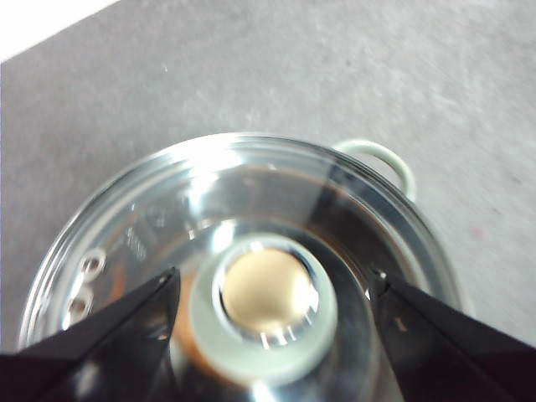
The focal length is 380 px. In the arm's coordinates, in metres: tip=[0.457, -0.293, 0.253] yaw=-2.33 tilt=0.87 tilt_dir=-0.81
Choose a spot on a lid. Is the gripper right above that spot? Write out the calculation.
Lid: pixel (272, 297)
Where the gripper would land: (270, 302)
Offset right in the image ≈ 0.001 m
Offset up in the image ≈ 0.002 m
Image right, in the arm's axes = (cos(yaw), sin(yaw)) = (cos(-2.33), sin(-2.33)) = (-0.688, -0.725)
Image up, in the arm's axes = (-sin(yaw), cos(yaw)) = (0.725, -0.688)
Move = offset right × image right + offset up × image up = 0.001 × (-0.688, -0.725) + 0.002 × (0.725, -0.688) = (0.001, -0.002) m
Target = tip + move = (0.457, -0.293) + (0.001, -0.002) = (0.458, -0.295) m
Length of the move = √(0.001² + (-0.002)²) = 0.002 m
Lined up (within 0.02 m)? 0.002 < 0.02, so yes
